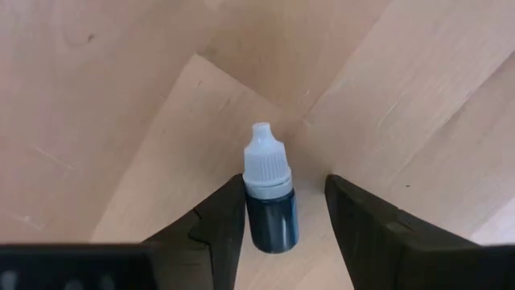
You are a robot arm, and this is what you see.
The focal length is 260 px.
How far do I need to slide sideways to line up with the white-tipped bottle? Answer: 0.7 centimeters to the left, roughly.
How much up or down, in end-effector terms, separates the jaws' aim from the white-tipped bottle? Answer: A correction of 1.2 centimeters up.
